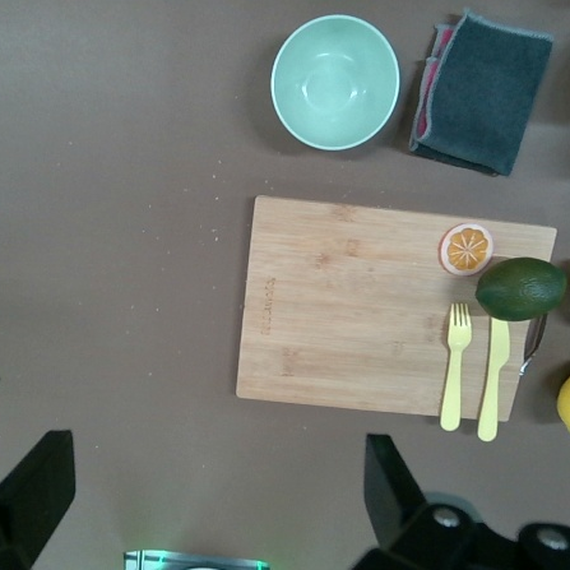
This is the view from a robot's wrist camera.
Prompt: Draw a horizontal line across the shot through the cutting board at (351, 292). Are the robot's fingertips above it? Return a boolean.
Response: false

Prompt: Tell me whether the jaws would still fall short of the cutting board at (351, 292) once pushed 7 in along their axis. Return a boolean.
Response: true

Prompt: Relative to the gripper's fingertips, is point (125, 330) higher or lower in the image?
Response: higher

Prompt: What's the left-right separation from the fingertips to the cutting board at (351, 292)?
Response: right by 4.7 in

